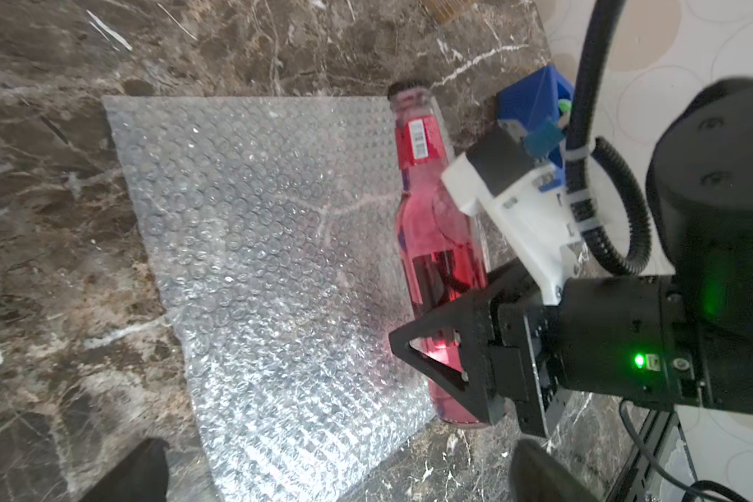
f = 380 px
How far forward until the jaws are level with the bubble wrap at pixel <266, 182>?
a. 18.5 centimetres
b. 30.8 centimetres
a. 18.5 centimetres
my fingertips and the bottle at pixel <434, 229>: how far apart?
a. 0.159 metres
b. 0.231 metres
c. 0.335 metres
a. 0.159 metres
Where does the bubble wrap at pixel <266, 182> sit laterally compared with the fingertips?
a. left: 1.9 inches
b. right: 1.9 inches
a. left: 1.9 inches
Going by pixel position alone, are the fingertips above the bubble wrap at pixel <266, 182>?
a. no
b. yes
a. no
